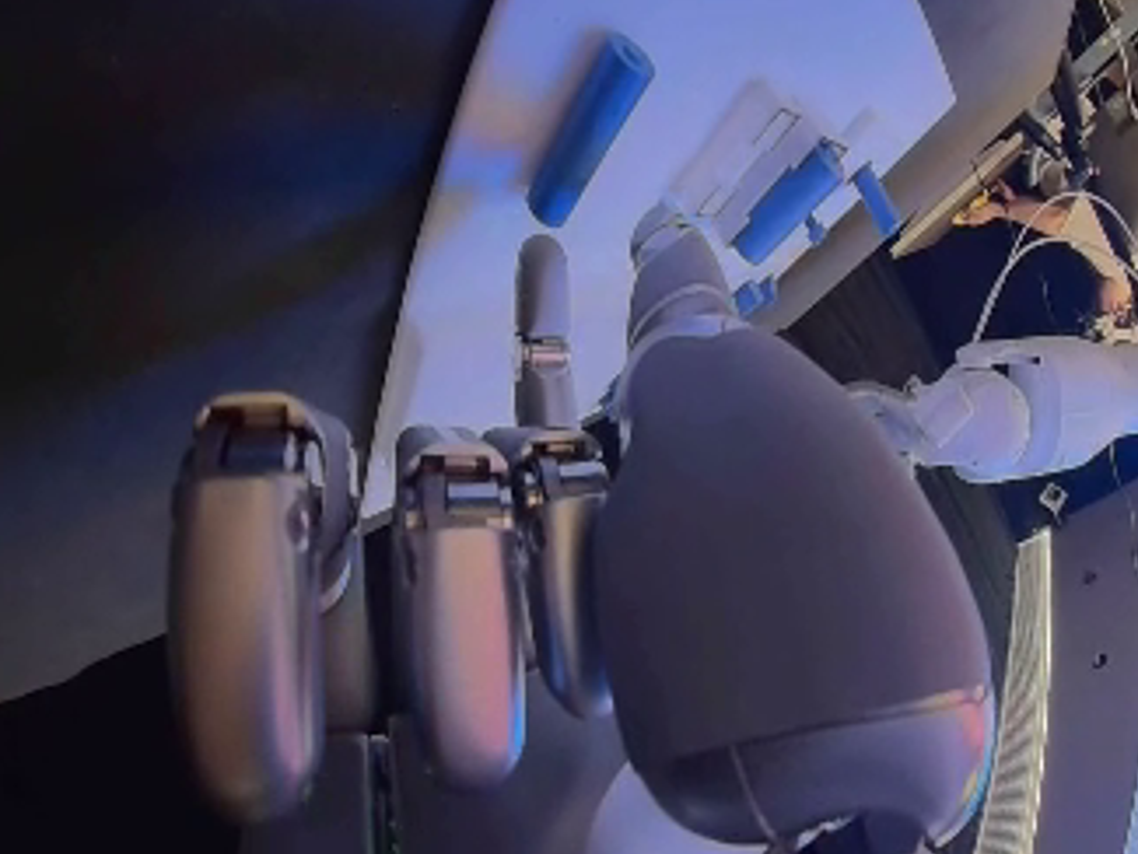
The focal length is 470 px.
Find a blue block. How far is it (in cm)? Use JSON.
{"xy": [621, 68], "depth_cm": 10.4}
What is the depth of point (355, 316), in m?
0.144
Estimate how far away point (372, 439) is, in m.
0.218
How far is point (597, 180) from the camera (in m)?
0.158
